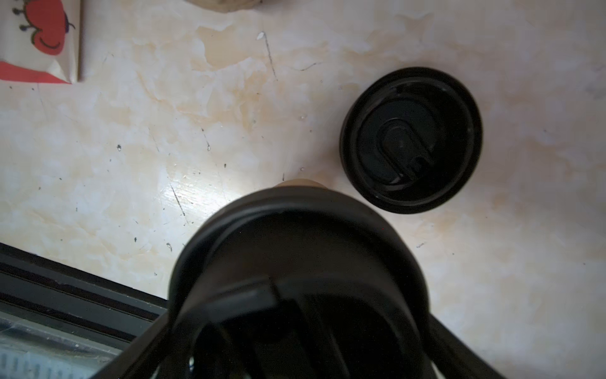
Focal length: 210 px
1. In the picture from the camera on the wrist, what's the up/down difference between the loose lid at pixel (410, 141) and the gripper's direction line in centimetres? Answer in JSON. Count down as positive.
{"down_cm": -4.3}
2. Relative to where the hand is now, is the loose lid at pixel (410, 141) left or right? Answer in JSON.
{"estimate": "right"}
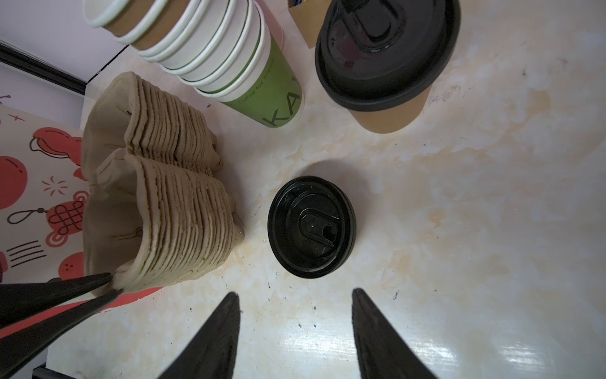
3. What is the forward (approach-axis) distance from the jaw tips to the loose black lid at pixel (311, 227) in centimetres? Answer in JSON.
{"estimate_cm": 11.7}
